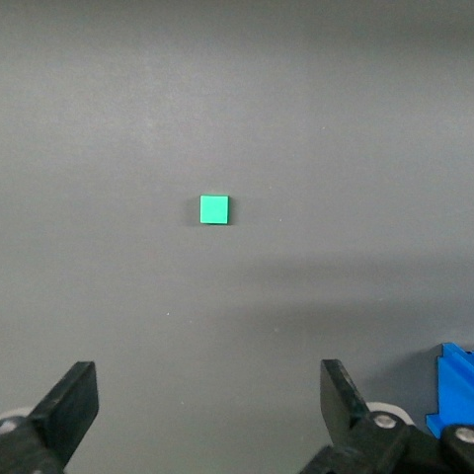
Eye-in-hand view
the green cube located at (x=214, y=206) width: 36 millimeters
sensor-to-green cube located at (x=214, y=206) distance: 499 millimeters
